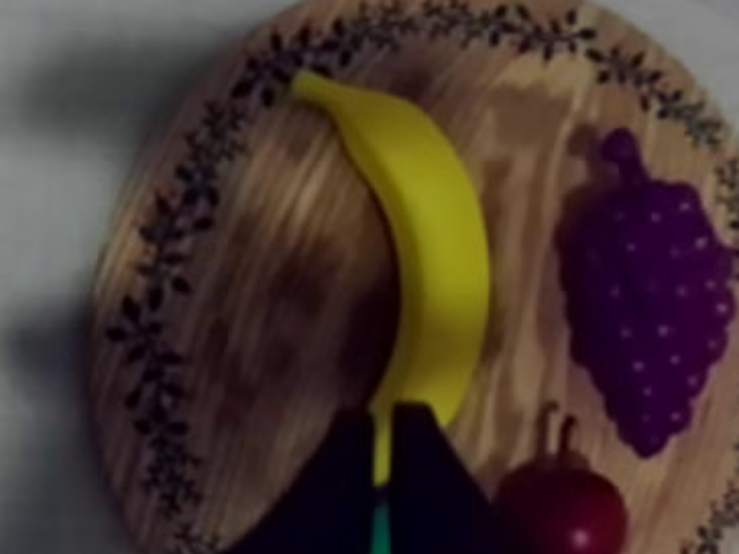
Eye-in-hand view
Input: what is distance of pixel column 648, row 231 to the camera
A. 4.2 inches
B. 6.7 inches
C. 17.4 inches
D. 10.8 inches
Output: D.
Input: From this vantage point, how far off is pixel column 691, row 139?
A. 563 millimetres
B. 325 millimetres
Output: B.
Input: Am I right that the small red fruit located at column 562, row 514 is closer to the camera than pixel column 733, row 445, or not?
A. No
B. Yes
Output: B.
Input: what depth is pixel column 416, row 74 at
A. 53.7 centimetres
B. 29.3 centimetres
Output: B.
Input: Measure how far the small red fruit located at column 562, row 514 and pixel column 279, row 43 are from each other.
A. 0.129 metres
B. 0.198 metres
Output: B.
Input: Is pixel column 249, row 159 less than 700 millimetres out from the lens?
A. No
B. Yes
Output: B.
